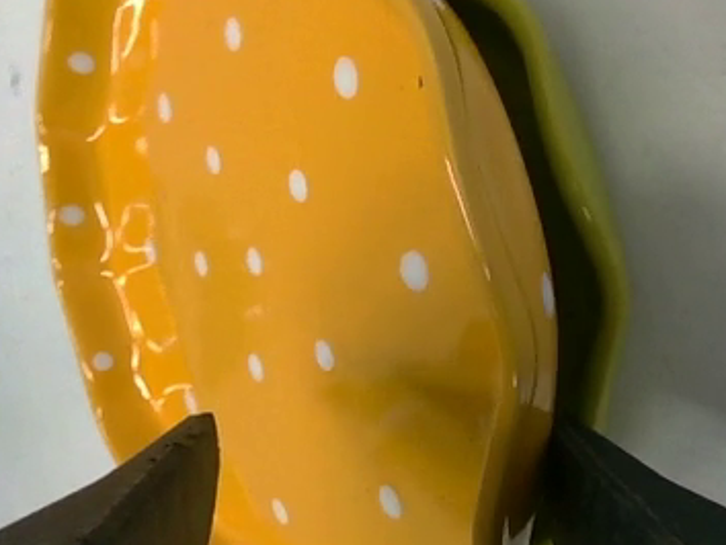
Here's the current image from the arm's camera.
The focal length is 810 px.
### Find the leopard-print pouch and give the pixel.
The camera can't see the leopard-print pouch from here.

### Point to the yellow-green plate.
column 585, row 205

